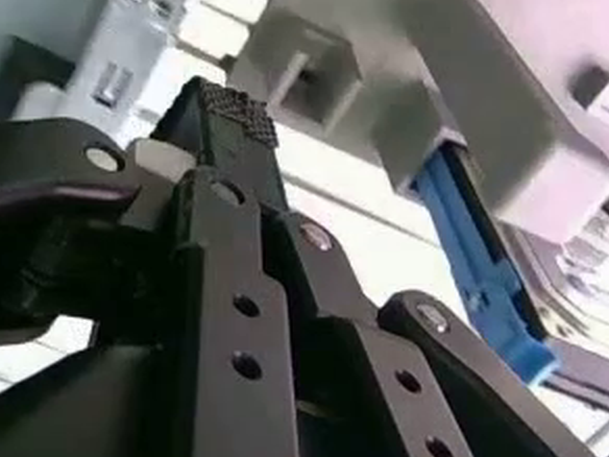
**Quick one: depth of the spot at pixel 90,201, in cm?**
It's roughly 10.2 cm from the lens.

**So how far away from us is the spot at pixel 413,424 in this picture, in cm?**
Approximately 9.0 cm.

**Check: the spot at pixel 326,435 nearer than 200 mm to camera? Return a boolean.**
true

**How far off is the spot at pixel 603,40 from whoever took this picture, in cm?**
It's about 37.9 cm away.

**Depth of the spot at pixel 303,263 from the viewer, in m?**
The spot at pixel 303,263 sits about 0.118 m away.

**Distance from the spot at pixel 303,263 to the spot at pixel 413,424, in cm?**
~3.4 cm

